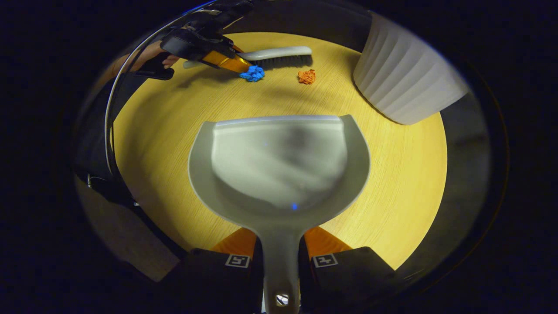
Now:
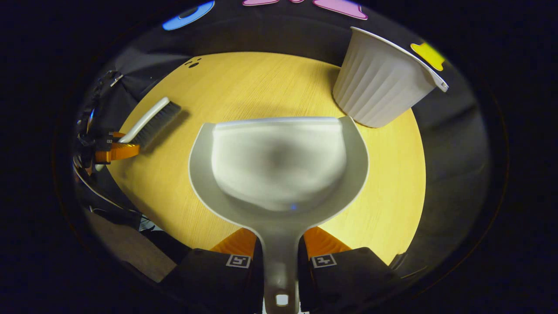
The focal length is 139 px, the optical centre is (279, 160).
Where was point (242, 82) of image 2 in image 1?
hidden
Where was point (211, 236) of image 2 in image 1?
hidden
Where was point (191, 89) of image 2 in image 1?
hidden
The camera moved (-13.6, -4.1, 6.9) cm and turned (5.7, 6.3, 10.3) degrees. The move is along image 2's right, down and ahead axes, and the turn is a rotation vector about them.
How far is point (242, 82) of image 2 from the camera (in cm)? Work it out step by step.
In image 1: hidden, so can't triangulate
Estimated depth ~ 33.4 cm
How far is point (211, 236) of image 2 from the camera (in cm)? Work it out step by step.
In image 1: hidden, so can't triangulate
Estimated depth ~ 20.4 cm
